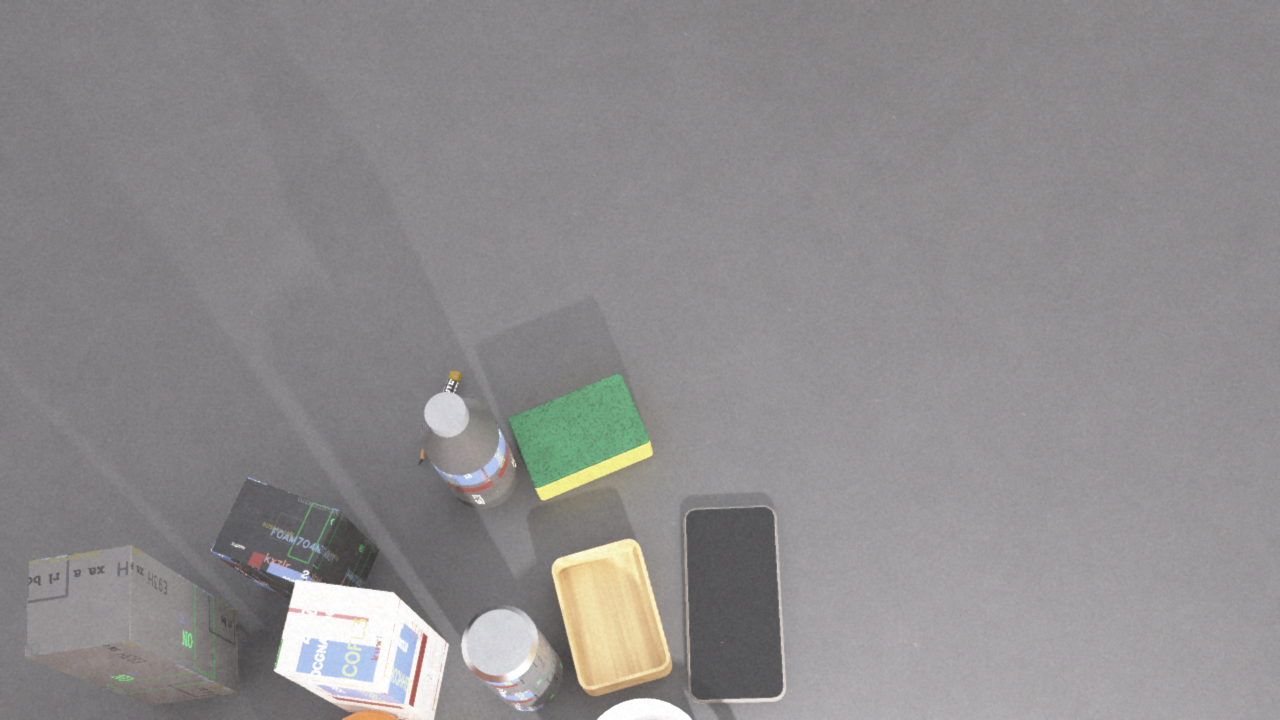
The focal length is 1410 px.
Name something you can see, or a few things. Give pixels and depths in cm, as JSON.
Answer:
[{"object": "box", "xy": [130, 626], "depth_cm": 91.6}, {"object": "can", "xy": [512, 657], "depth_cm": 95.4}]

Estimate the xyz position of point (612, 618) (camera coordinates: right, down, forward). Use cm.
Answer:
(-2.1, 20.0, 109.0)

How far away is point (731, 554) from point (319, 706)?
1.111 ft

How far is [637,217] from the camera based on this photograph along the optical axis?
4.024ft

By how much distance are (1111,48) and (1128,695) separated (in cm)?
56.7

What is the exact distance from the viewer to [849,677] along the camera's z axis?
106.0 cm

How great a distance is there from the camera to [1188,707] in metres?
1.031

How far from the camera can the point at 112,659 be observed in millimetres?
950

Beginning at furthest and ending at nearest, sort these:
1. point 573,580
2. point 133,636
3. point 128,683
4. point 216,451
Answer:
1. point 216,451
2. point 573,580
3. point 128,683
4. point 133,636

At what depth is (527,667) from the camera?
953mm

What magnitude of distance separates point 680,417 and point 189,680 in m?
0.426

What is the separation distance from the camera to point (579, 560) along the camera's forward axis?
1.097 m

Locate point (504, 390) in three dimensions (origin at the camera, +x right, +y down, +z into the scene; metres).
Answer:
(-0.113, 0.025, 1.175)

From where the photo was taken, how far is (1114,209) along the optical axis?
118.9 centimetres

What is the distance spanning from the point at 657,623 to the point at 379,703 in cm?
21.1

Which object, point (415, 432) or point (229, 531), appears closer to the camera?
point (229, 531)

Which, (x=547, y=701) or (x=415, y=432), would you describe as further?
(x=415, y=432)

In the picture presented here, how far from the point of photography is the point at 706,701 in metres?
1.056
